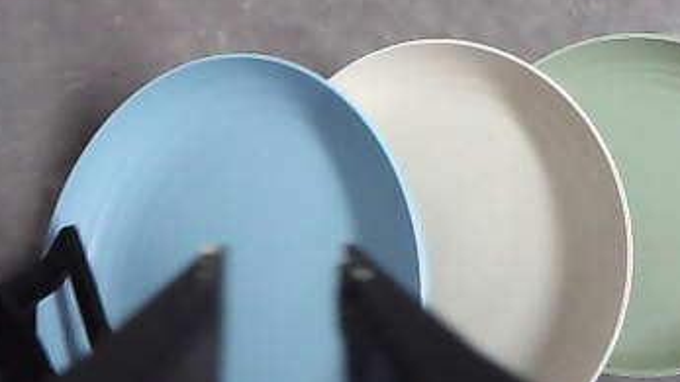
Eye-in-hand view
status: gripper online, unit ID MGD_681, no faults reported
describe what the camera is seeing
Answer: Three round plates in different colours overlap in a row on a grey surface, with dark gripper fingers in the foreground.
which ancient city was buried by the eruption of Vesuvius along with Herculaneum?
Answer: Pompeii was buried in the eruption of 79 AD.
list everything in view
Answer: A blue plate, an off-white plate, a green plate, a grey surface and black gripper parts.
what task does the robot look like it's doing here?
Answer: probably picking up a plate
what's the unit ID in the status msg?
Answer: MGD_681
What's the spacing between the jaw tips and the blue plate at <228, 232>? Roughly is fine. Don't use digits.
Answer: twenty-eight centimetres
